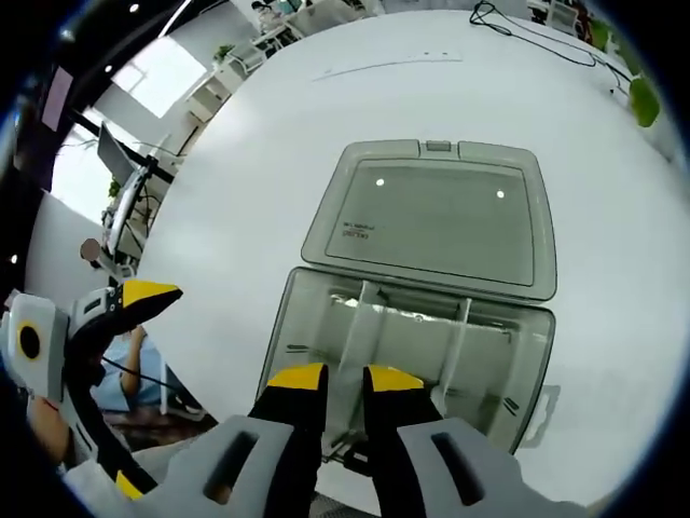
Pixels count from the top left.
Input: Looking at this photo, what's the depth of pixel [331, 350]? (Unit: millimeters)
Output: Close to 166 millimeters.
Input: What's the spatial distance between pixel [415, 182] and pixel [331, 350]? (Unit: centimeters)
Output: Roughly 14.1 centimeters.
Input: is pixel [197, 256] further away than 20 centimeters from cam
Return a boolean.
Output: true
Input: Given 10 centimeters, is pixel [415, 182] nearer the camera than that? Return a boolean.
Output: false
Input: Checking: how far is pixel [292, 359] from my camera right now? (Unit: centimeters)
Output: Depth: 15.4 centimeters.
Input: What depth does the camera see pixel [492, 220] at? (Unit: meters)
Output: 0.125 meters from the camera.
